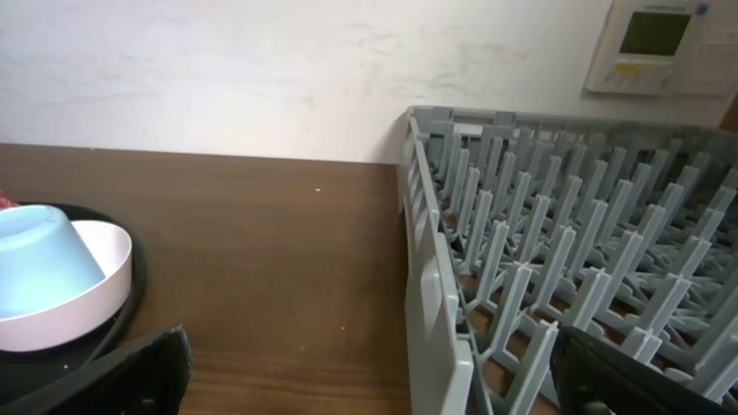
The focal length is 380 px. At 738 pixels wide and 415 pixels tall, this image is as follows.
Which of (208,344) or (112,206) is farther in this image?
(112,206)

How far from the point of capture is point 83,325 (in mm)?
280

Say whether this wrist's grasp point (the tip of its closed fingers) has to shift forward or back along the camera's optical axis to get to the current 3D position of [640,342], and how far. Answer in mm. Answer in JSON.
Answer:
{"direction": "forward", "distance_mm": 116}

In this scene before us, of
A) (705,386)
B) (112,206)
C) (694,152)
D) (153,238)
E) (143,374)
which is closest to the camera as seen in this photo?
(143,374)

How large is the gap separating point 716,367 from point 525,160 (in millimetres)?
380

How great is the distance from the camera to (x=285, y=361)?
286mm

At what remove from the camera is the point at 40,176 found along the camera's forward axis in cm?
52.0

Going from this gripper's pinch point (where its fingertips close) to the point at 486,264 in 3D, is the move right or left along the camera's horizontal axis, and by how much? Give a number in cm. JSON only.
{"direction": "right", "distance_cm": 10.1}

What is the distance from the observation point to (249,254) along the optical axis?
0.399 meters

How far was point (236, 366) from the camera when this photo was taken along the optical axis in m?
0.279

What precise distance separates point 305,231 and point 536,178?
0.364 metres

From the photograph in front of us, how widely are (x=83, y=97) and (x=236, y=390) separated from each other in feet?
1.819

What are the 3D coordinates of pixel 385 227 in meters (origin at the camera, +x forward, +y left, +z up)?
(0.455, -0.024, -0.026)

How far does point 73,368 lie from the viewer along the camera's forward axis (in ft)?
0.879

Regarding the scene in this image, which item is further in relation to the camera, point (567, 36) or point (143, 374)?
point (567, 36)

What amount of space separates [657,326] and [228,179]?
0.513m

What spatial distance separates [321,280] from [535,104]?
16.98 inches

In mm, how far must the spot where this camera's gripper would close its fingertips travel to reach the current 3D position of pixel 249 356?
227

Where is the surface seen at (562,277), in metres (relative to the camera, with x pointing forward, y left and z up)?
(0.362, -0.191, -0.069)

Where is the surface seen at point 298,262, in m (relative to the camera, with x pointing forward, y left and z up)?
(0.391, 0.071, -0.059)

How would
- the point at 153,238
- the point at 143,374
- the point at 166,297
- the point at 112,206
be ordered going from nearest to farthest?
the point at 143,374, the point at 166,297, the point at 153,238, the point at 112,206

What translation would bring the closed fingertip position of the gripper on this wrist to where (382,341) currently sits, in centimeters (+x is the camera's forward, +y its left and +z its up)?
(21.2, -1.4, -7.7)

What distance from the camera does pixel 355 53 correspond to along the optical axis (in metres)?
0.537

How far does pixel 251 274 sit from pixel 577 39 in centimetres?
53.3

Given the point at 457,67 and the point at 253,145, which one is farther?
the point at 253,145

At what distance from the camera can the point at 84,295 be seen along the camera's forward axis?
271 mm

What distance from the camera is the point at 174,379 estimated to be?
0.089 metres
